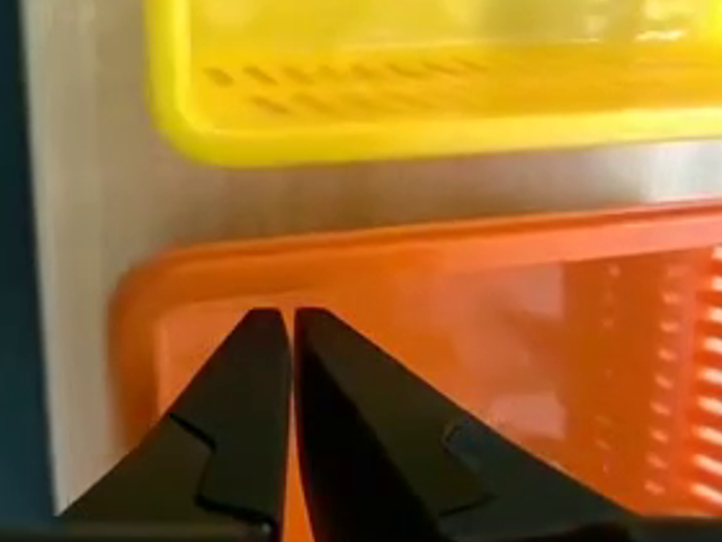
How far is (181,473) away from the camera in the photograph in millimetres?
65

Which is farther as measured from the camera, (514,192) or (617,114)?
(514,192)

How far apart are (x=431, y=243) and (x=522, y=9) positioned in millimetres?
87

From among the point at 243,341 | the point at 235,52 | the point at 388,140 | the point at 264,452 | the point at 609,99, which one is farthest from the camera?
the point at 235,52

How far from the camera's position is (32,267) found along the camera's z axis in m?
0.189

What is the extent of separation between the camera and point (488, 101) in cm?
13.7

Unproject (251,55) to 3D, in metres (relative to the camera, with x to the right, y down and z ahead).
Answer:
(-0.023, -0.044, 0.169)

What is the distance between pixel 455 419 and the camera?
0.076 m

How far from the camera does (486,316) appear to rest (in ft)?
0.675

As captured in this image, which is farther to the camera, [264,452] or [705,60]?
[705,60]

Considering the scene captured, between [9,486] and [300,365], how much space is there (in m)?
0.138

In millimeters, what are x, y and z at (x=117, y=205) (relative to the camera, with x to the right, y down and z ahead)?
(-48, -13, 160)

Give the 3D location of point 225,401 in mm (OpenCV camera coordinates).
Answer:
(-13, 12, 78)

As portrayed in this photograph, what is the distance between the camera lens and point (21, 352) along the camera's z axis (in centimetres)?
19.3

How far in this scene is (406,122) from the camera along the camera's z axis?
0.120 metres

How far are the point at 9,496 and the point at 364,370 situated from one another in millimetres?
149

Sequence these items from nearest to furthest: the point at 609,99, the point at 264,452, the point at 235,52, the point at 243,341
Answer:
the point at 264,452
the point at 243,341
the point at 609,99
the point at 235,52

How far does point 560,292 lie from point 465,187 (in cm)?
4.0

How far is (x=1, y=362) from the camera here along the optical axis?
0.628 ft

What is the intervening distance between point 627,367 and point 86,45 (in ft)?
0.488

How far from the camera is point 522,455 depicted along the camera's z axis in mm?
71

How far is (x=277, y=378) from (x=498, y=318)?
13.0 cm

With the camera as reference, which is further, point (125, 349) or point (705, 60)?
point (705, 60)
